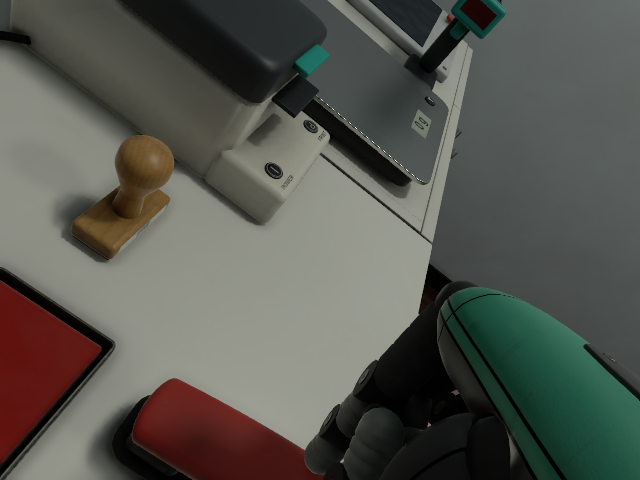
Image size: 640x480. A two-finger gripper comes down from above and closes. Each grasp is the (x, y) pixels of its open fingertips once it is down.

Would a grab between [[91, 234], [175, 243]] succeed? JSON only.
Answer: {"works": false, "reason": "misses"}

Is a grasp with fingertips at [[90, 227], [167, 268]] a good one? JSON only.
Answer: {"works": false, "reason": "misses"}

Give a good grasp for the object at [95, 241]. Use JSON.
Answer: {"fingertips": [[102, 152], [176, 206]]}

